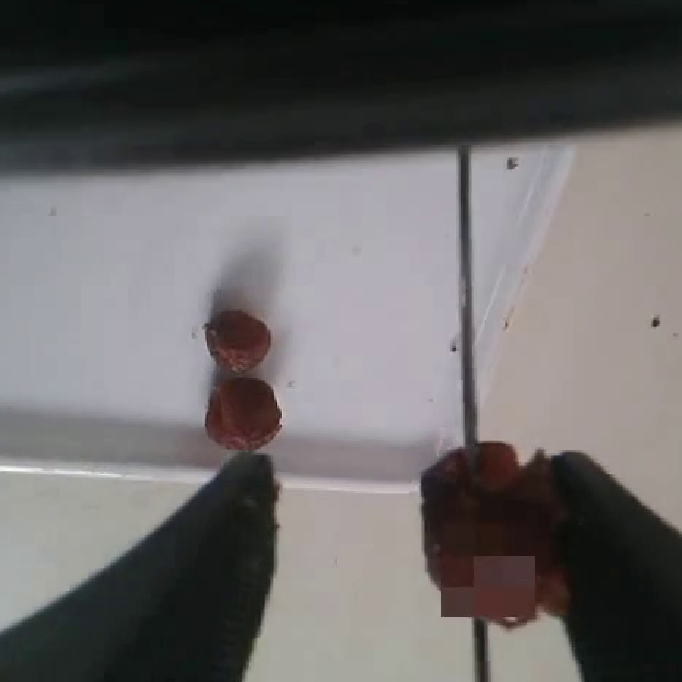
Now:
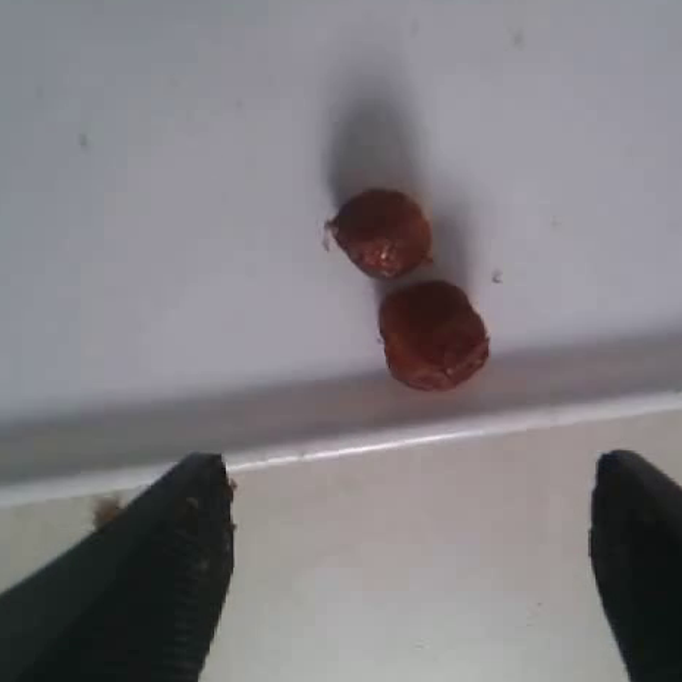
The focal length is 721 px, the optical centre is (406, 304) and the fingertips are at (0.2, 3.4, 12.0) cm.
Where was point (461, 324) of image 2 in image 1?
[267, 413]
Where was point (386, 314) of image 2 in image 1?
[221, 393]
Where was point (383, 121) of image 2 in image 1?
[257, 271]
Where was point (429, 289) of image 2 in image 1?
[255, 384]
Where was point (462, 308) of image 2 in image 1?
[270, 402]
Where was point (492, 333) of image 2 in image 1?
[282, 422]
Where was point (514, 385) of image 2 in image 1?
[286, 457]
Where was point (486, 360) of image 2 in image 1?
[272, 438]
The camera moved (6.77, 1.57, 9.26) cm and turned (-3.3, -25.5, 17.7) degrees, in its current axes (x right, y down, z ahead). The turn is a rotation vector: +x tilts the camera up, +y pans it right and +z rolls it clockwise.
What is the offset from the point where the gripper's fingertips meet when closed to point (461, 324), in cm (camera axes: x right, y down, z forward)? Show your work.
Match in image 1: (267, 413)
Lens distortion: small
Corrected for the turn = (267, 413) rotated by (3.3, 25.5, -17.7) degrees = (623, 360)
Disparity in x = 623 − 461 = 162 px
Pixels from centre = 623 − 406 = 217 px
Depth = (focal length × move right − pixels from centre × move ahead) ÷ disparity = (721 × 6.77 − 217 × 9.26) ÷ 162 = (4881.17 − 2009.42) ÷ 162 = 2871.75 ÷ 162 = 17.7 cm
Right of the camera = (x − centre x) × depth ÷ focal length = (461 − 406) × 17.7 ÷ 721 = 1.4 cm
Down from the camera = (y − centre y) × depth ÷ focal length = (324 − 304) × 17.7 ÷ 721 = 0.5 cm
Offset = (right, down, depth) − fingertips = (1.4, 0.5, 17.7) − (0.2, 3.4, 12.0) = (1.2, -2.9, 5.7) cm
If I closed now, would that point be between the fingertips? no
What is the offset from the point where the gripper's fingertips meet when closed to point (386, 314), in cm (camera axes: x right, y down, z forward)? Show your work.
Match in image 1: (221, 393)
Lens distortion: small
Corrected for the turn = (221, 393) rotated by (3.3, 25.5, -17.7) degrees = (572, 352)
Disparity in x = 572 − 386 = 186 px
Pixels from centre = 572 − 406 = 166 px
Depth = (focal length × move right − pixels from centre × move ahead) ÷ disparity = (721 × 6.77 − 166 × 9.26) ÷ 186 = (4881.17 − 1537.16) ÷ 186 = 3344.01 ÷ 186 = 18.0 cm
Right of the camera = (x − centre x) × depth ÷ focal length = (386 − 406) × 18.0 ÷ 721 = -0.5 cm
Down from the camera = (y − centre y) × depth ÷ focal length = (314 − 304) × 18.0 ÷ 721 = 0.2 cm
Offset = (right, down, depth) − fingertips = (-0.5, 0.2, 18.0) − (0.2, 3.4, 12.0) = (-0.7, -3.2, 6.0) cm
If I closed now, would that point be between the fingertips? no
